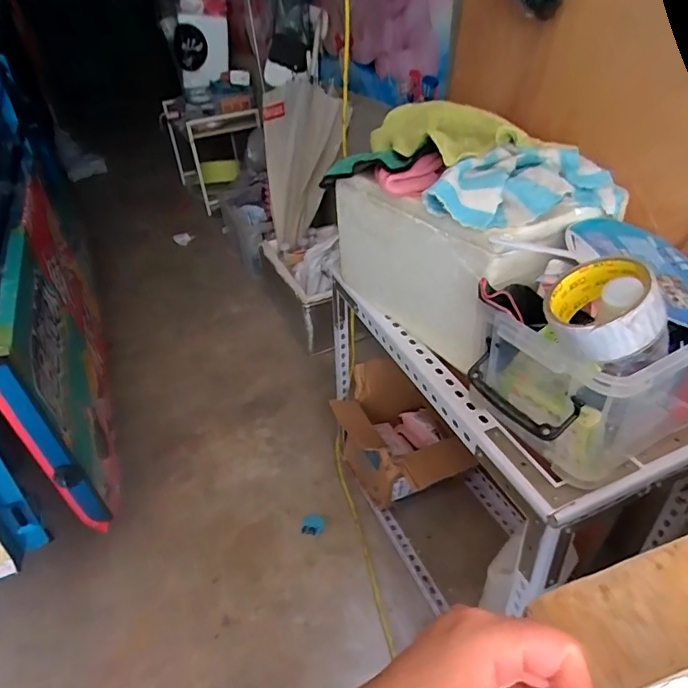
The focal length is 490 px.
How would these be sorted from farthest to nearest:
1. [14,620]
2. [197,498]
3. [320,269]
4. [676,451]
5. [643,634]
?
[320,269]
[197,498]
[14,620]
[676,451]
[643,634]

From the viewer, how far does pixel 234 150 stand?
2618 millimetres

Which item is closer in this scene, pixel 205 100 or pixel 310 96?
pixel 310 96

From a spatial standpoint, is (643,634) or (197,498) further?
(197,498)

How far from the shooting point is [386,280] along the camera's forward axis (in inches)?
31.04

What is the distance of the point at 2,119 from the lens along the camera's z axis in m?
1.599

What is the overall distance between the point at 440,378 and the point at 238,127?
2.176m

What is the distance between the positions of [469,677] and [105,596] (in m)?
1.026

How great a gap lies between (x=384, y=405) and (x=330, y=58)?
1139 millimetres

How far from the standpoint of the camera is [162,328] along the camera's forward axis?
164.0 centimetres

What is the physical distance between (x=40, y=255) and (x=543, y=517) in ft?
3.598

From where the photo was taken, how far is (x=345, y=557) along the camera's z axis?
1.031 metres

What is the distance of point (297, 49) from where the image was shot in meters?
1.807

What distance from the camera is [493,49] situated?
87.8cm

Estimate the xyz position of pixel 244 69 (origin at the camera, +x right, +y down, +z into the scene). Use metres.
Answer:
(-0.509, -1.404, 2.517)

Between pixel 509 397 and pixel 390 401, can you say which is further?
pixel 390 401

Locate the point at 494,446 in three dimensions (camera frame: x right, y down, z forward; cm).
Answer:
(17.5, 11.9, 57.3)

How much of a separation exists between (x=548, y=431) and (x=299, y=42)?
1775 millimetres

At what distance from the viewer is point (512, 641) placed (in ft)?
0.693

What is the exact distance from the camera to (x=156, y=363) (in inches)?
62.28

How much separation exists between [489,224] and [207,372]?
1.247 m

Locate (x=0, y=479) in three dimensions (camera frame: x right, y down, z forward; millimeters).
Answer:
(-495, 195, 710)

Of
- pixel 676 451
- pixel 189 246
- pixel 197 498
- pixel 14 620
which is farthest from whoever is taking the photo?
pixel 189 246
